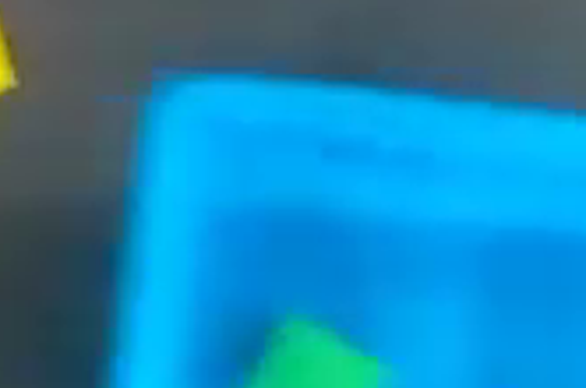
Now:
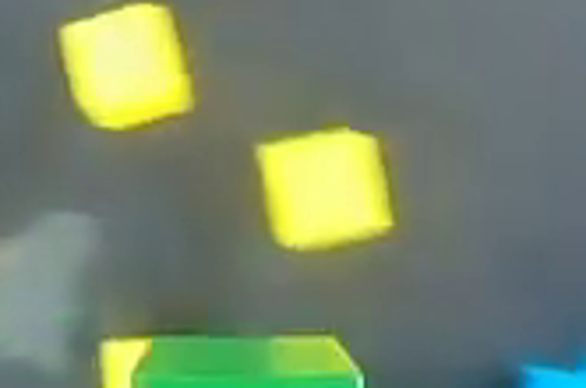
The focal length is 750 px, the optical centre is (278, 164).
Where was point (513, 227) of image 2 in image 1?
[147, 44]
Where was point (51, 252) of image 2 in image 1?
out of view
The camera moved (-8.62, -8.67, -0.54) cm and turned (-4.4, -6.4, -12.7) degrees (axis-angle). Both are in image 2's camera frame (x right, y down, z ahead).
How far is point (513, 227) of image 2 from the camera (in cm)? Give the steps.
In image 1: (147, 44)
Lens distortion: too large to triangulate
Estimated depth ≈ 25.1 cm
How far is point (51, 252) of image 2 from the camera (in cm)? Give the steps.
In image 1: out of view, so can't triangulate
Estimated depth ≈ 25.1 cm
